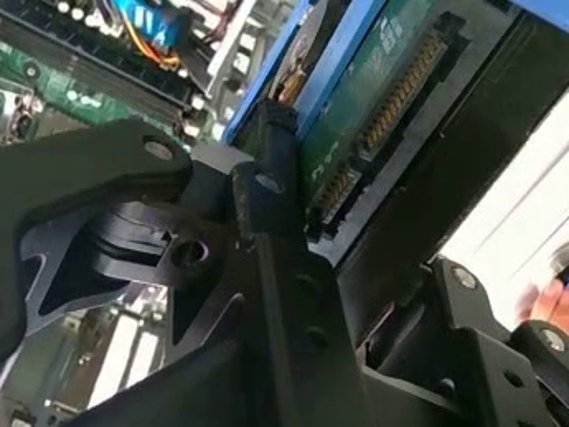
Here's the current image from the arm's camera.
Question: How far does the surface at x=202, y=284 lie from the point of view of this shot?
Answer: around 10.8 centimetres

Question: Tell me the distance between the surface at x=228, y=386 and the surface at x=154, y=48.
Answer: around 33.4 centimetres

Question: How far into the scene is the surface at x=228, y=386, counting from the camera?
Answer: around 7.8 centimetres

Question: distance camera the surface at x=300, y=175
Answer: around 13.1 centimetres

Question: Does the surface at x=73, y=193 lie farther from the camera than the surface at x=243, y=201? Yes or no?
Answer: no

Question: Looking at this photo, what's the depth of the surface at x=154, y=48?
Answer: around 38.2 centimetres

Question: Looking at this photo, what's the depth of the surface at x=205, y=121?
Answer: around 43.9 centimetres

